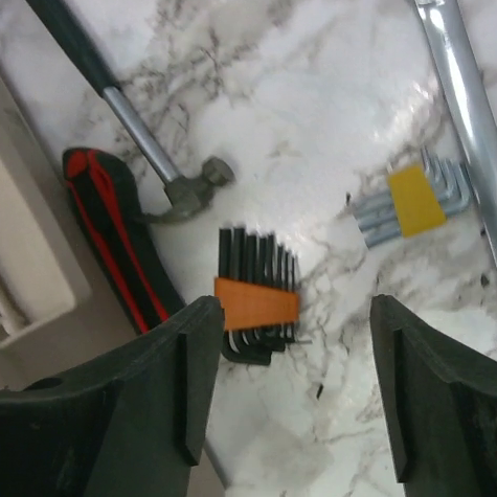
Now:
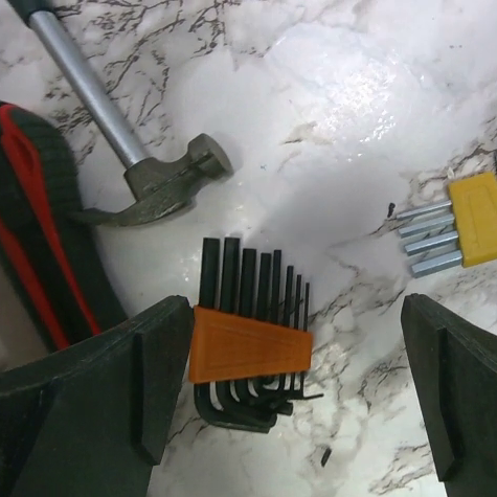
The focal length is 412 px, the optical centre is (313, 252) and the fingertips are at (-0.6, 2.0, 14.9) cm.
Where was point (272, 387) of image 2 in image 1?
[271, 334]
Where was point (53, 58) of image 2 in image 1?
[118, 116]
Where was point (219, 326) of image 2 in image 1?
[233, 291]
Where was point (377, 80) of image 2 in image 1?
[329, 106]
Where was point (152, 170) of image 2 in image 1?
[181, 184]
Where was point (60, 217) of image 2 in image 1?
[127, 220]
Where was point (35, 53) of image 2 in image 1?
[107, 114]
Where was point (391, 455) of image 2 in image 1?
[369, 391]
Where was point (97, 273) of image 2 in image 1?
[152, 257]
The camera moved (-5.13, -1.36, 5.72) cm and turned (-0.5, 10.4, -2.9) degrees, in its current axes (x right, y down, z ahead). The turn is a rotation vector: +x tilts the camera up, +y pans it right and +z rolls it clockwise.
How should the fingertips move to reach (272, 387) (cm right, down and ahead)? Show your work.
Same point in image 1: (271, 334)
Lens distortion: small
Corrected for the turn = (271, 334) rotated by (0.5, -10.4, 2.9) degrees = (189, 329)
Parallax in x = 189 - 272 = -83 px
Pixels from centre = 189 - 313 = -124 px
Depth = (focal length * move right - pixels from centre * move ahead) / parallax = (412 * (-5.13) - (-124) * 5.72) / (-83) = (-2113.56 - (-709.28)) / (-83) = -1404.28 / (-83) = 16.9 cm
Right of the camera = (x - centre x) * depth / focal length = (272 - 313) * 16.9 / 412 = -1.7 cm
Down from the camera = (y - centre y) * depth / focal length = (387 - 252) * 16.9 / 412 = 5.5 cm
From the fingertips = (right, down, depth) - fingertips = (-1.7, 5.5, 16.9) - (-0.6, 2.0, 14.9) = (-1.1, 3.5, 2.0) cm
If I closed now, would that point be between the fingertips? no
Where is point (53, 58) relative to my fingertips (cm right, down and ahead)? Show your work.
Same point in image 1: (118, 116)
Lens distortion: small
Corrected for the turn = (118, 116) rotated by (0.5, -10.4, 2.9) degrees = (24, 84)
Parallax in x = 24 - 53 = -29 px
Pixels from centre = 24 - 313 = -289 px
Depth = (focal length * move right - pixels from centre * move ahead) / parallax = (412 * (-5.13) - (-289) * 5.72) / (-29) = (-2113.56 - (-1653.08)) / (-29) = -460.48 / (-29) = 15.9 cm
Right of the camera: about -10.2 cm
Down from the camera: about -7.6 cm
From the fingertips = (right, down, depth) - fingertips = (-10.2, -7.6, 15.9) - (-0.6, 2.0, 14.9) = (-9.6, -9.6, 1.0) cm
If I closed now, would that point be between the fingertips? no
